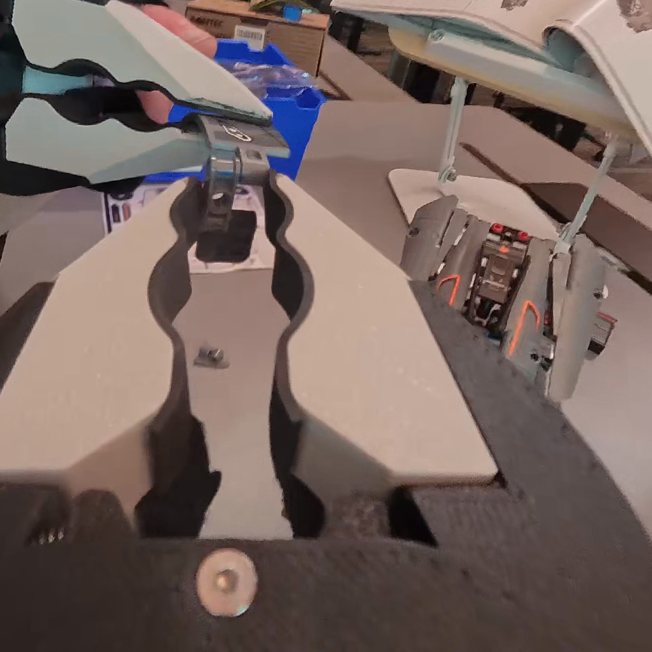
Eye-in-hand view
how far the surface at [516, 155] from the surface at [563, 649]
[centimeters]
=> 79.7 cm
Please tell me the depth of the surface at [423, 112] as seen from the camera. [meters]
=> 0.831 m
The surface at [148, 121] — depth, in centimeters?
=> 15.2 cm
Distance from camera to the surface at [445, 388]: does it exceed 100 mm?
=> no
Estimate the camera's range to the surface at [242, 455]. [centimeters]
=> 31.4 cm
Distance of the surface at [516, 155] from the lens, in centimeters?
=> 76.1 cm
